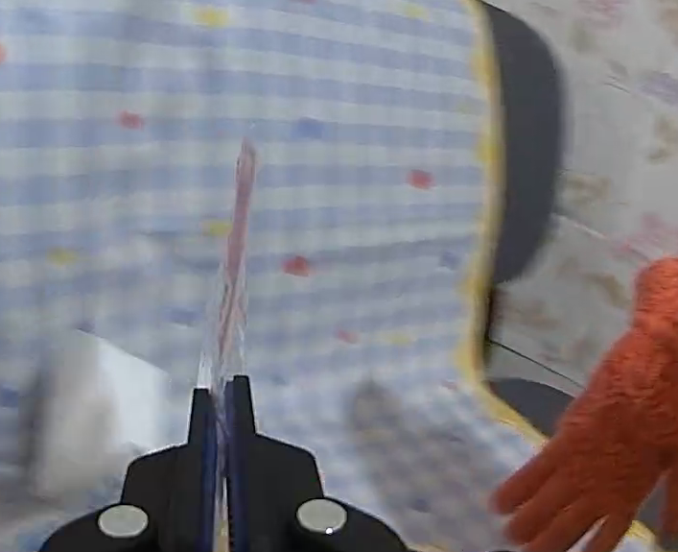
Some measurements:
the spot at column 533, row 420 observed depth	526 mm.
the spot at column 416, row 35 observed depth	455 mm.
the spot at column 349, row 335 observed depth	489 mm.
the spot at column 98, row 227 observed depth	318 mm.
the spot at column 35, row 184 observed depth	281 mm.
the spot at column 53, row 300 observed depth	311 mm.
